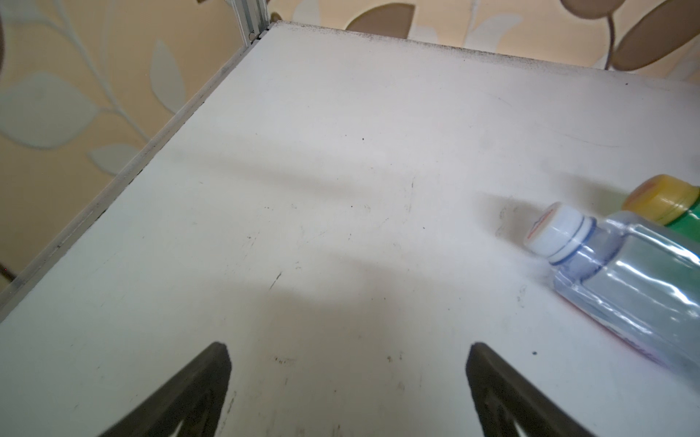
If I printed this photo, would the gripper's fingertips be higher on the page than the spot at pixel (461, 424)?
yes

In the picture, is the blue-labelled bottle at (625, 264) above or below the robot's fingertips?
above

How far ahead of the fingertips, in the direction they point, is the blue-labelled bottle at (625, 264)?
approx. 3.7 cm

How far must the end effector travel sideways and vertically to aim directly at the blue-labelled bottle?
right by 14.1 cm, up by 1.3 cm

